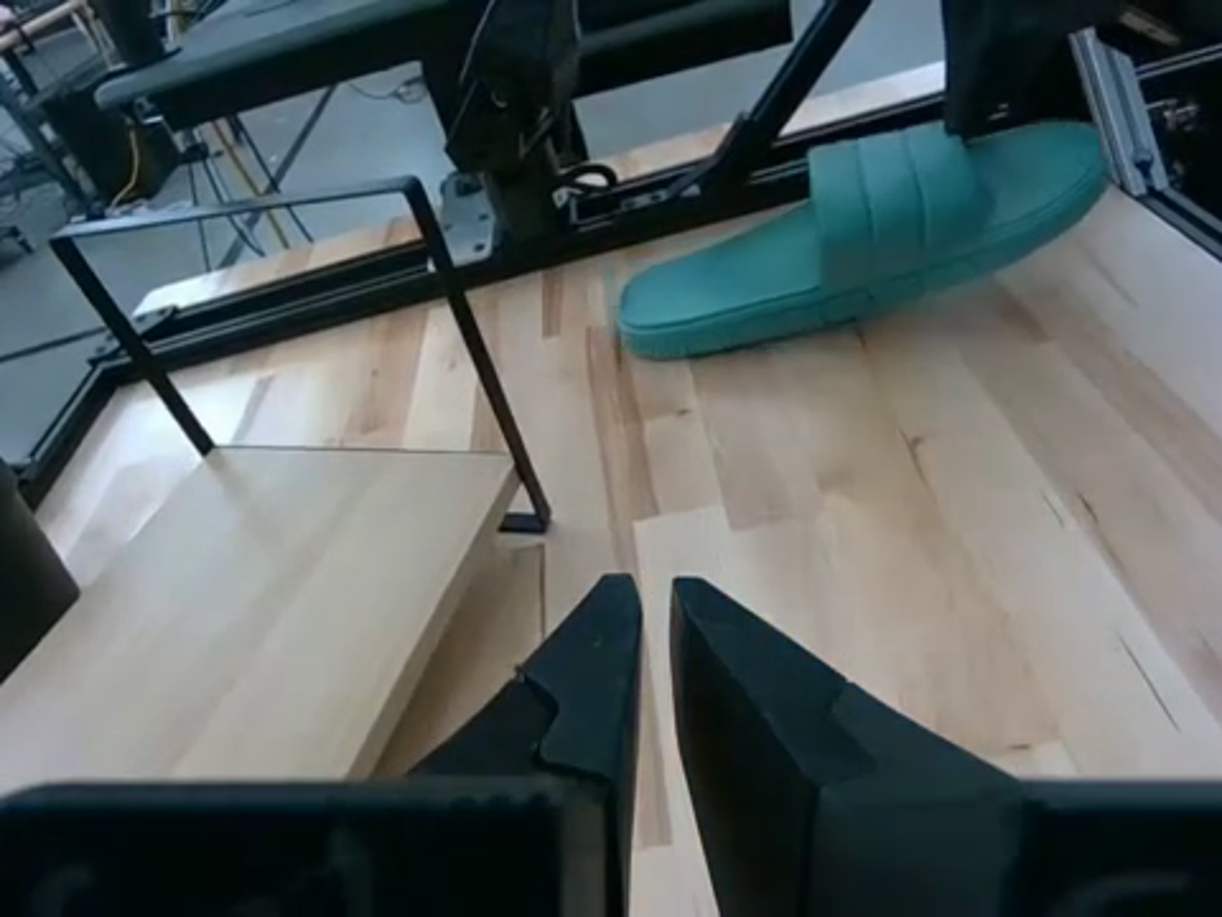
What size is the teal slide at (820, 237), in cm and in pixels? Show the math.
Real span ≈ 24.7 cm
Opposite edges: (625, 291), (1101, 161)
Span in pixels = √((1101 − 625)² + (291 − 161)²) = 493 px
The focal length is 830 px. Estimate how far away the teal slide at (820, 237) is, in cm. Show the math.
Depth = focal length × real span / span in pixels = 830 × 24.7 / 493 = 41.6 cm
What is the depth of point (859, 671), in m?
0.31
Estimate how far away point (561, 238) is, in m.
0.60
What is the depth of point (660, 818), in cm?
28.5
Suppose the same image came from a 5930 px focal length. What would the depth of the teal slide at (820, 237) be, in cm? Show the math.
Depth = focal length × real span / span in pixels = 5930 × 24.7 / 493 = 297.1 cm
